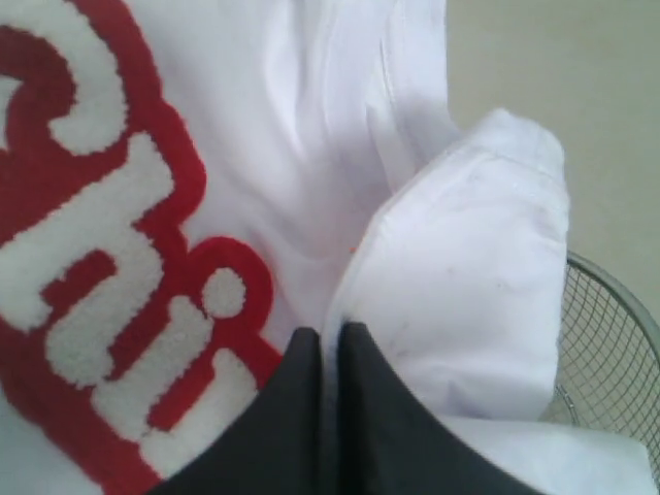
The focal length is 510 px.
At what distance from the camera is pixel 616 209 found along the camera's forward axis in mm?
357

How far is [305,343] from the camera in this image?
0.343 feet

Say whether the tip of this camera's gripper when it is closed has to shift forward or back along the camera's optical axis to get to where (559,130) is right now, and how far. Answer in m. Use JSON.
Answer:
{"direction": "forward", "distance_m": 0.306}

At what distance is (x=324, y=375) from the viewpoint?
3.99 inches

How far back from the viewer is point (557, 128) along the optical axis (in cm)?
42.9

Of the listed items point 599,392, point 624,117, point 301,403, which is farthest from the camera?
point 624,117

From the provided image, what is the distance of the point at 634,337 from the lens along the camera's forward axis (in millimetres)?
300

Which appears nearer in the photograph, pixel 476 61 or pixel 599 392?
pixel 599 392

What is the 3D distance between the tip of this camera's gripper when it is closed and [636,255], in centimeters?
28.8

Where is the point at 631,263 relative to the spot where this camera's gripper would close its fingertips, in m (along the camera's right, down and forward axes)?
(0.192, -0.009, 0.209)

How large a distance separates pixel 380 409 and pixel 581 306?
28.8 cm

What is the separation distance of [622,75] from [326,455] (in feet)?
1.447

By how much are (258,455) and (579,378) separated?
0.948 ft

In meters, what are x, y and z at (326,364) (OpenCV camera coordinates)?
(0.000, 0.028, 0.103)

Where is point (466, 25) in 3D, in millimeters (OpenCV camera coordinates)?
(160, -232, 593)

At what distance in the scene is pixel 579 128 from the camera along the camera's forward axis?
1.368ft

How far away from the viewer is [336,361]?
106mm

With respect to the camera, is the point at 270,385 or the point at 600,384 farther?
the point at 600,384

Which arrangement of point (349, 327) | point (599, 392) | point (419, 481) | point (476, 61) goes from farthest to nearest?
point (476, 61) → point (599, 392) → point (349, 327) → point (419, 481)

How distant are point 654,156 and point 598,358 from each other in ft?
0.523

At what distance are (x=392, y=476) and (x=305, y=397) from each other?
0.026m

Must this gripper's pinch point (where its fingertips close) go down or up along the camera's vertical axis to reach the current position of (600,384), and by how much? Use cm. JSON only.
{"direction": "down", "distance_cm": 5.8}

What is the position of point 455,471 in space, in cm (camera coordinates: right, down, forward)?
(1.6, 3.1, 6.4)

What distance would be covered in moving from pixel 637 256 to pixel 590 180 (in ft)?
0.245

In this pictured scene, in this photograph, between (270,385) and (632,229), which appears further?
(632,229)

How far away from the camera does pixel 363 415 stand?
80mm

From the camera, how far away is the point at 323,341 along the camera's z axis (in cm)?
10.7
